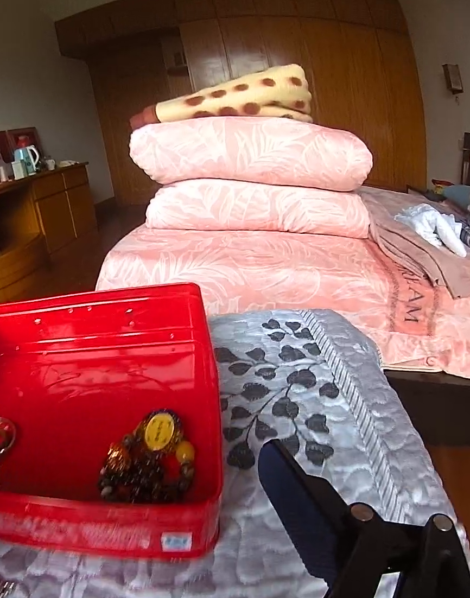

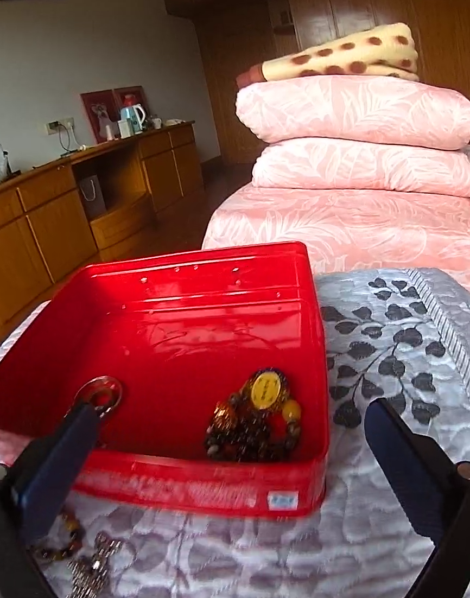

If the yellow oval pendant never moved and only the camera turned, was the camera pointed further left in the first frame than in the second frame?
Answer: No
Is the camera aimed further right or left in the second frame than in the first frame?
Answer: Left
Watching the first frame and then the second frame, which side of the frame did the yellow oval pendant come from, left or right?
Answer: Left
